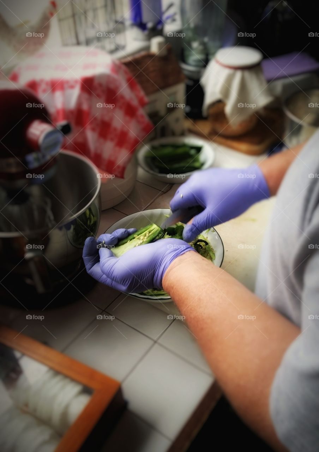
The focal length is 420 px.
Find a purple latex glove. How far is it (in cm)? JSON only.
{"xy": [132, 261], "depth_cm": 76.8}
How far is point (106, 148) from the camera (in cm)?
89.6
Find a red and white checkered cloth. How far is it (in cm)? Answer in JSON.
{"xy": [90, 103], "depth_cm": 87.8}
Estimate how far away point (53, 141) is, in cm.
63.2
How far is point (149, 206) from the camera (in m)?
0.786
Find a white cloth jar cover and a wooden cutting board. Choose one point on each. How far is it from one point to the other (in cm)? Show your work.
White cloth jar cover: at (236, 82), depth ~ 99.5 cm
Wooden cutting board: at (249, 139), depth ~ 103.1 cm
Gap across the image ~ 13.1 cm
Depth gap = 103.1 - 99.5 = 3.6 cm
Distance = sqrt(gap across the image**2 + depth gap**2) = sqrt(13.1**2 + 3.6**2) = 13.6 cm
